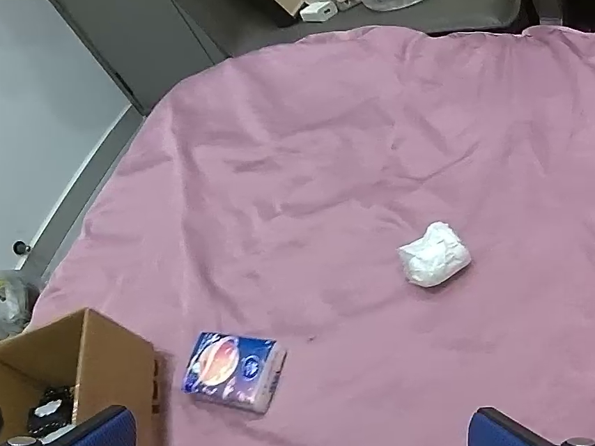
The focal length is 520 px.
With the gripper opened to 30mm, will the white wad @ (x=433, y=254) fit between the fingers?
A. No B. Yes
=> A.
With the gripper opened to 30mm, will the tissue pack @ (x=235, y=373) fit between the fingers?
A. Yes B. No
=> B.
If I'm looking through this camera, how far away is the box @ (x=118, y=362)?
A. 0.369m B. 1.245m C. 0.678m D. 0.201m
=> A.
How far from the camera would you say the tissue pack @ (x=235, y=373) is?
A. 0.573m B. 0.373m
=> B.
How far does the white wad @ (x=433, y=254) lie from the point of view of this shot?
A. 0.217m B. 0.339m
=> B.
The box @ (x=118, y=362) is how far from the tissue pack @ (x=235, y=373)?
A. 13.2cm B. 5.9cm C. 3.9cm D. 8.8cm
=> D.
